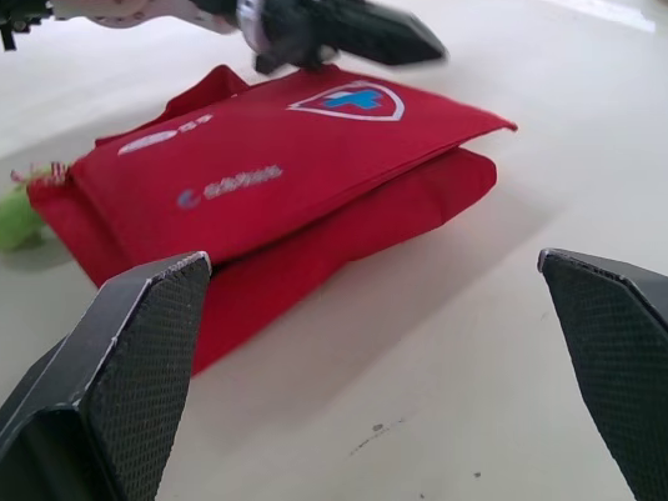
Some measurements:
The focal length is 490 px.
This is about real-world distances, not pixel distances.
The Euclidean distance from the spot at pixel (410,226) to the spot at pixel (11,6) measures 0.260 meters.
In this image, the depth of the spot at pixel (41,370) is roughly 0.061 meters.
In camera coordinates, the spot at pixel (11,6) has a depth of 0.269 meters.
